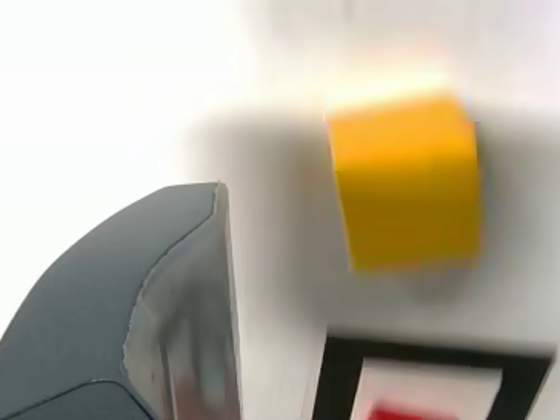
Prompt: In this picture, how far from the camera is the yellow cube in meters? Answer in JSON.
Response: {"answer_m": 0.181}

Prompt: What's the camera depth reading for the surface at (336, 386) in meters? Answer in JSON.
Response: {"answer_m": 0.277}

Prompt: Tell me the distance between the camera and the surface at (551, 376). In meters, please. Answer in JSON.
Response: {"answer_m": 0.270}

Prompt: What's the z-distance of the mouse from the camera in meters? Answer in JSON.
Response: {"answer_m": null}

